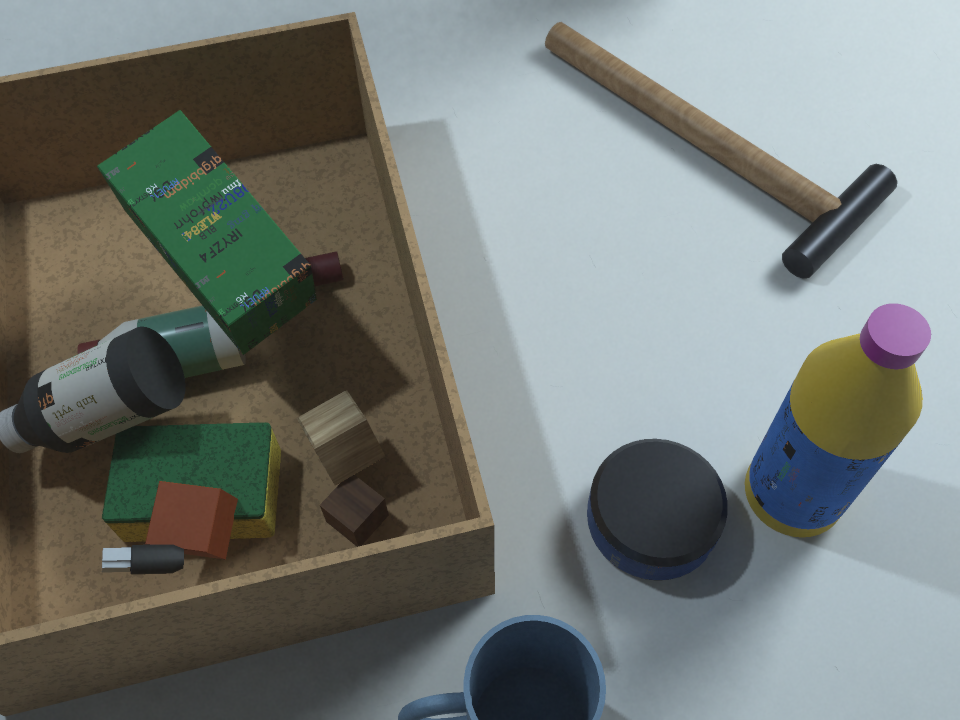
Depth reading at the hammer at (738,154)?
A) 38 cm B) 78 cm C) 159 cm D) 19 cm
B
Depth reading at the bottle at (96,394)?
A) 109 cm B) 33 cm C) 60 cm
C
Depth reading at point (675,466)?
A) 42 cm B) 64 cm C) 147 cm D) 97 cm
B
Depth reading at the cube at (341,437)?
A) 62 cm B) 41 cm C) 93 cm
A
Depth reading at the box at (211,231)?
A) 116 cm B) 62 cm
B
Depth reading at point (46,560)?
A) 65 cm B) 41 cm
A
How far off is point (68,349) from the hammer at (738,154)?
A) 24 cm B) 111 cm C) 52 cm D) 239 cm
C
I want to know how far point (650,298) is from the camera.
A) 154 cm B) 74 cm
B
